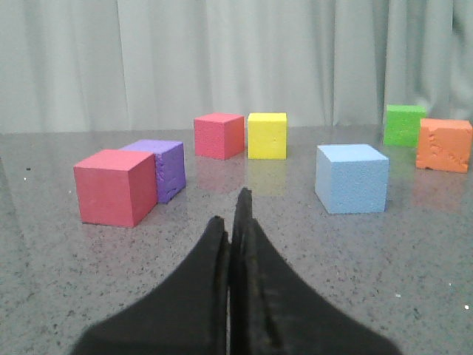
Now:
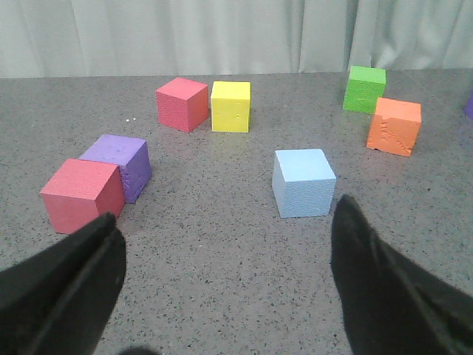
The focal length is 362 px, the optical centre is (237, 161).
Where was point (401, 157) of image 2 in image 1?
[458, 174]
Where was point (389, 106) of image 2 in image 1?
[434, 122]
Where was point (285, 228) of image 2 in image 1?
[335, 222]
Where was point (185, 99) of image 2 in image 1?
[222, 122]
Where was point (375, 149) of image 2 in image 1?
[427, 168]
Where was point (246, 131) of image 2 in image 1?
[284, 157]
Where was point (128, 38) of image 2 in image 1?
[170, 93]
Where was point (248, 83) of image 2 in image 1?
[284, 113]
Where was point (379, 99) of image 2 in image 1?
[422, 120]
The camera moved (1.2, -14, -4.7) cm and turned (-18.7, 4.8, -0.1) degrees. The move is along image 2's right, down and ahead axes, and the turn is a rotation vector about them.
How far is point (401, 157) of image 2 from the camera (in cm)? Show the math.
Match in image 1: (458, 174)
Lens distortion: small
Corrected for the turn = (458, 174) rotated by (18.7, -4.8, 0.1) degrees = (426, 55)
Parallax in y = 55 - 157 = -102 px
Pixels from centre = 55 - 161 = -106 px
Depth = (focal length * move down - pixels from centre * move ahead) / parallax = (362 * (-14) - (-106) * (-4.7)) / (-102) = (-5068 - 498.2) / (-102) = -5566.2 / (-102) = 54.6 cm
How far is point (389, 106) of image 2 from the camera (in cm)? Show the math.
Match in image 1: (434, 122)
Lens distortion: small
Corrected for the turn = (434, 122) rotated by (18.7, -4.8, 0.1) degrees = (412, -2)
Parallax in y = -2 - 106 = -108 px
Pixels from centre = -2 - 161 = -163 px
Depth = (focal length * move down - pixels from centre * move ahead) / parallax = (362 * (-14) - (-163) * (-4.7)) / (-108) = (-5068 - 766.1) / (-108) = -5834.1 / (-108) = 54.0 cm
